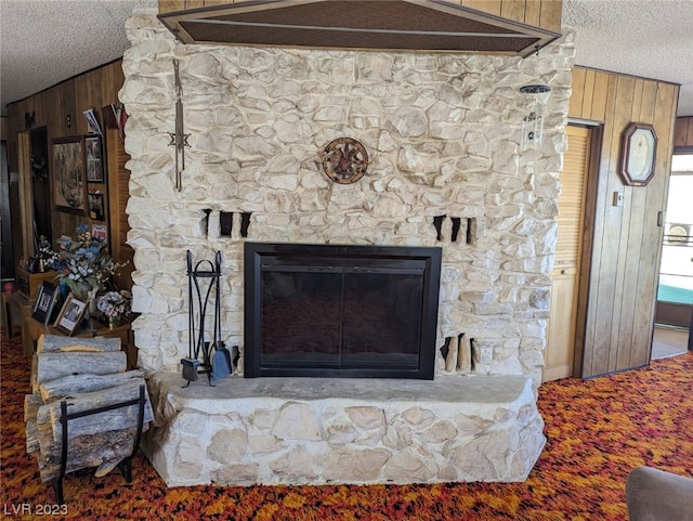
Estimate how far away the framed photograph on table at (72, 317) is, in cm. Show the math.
Edges: (79, 298), (62, 333)
True span ~ 25.9 cm
Span in the image = sqrt((79 - 62)**2 + (333 - 298)**2) = 39 px
Focal length ~ 500 px
Distance from the camera = focal length * true span / span in the image = 500 * 25.9 / 39 = 332.1 cm
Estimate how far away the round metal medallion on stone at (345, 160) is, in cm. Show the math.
Edges: (321, 160), (369, 160)
True span ~ 25.4 cm
Span in the image = 369 - 321 = 48 px
Distance from the camera = focal length * true span / span in the image = 500 * 25.4 / 48 = 264.6 cm
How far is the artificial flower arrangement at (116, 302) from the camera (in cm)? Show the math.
Edges: (96, 304), (131, 304)
True span ~ 23.2 cm
Span in the image = 131 - 96 = 35 px
Distance from the camera = focal length * true span / span in the image = 500 * 23.2 / 35 = 331.4 cm
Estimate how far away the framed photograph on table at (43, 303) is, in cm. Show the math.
Edges: (52, 281), (39, 323)
True span ~ 32.2 cm
Span in the image = sqrt((52 - 39)**2 + (323 - 281)**2) = 44 px
Distance from the camera = focal length * true span / span in the image = 500 * 32.2 / 44 = 365.9 cm
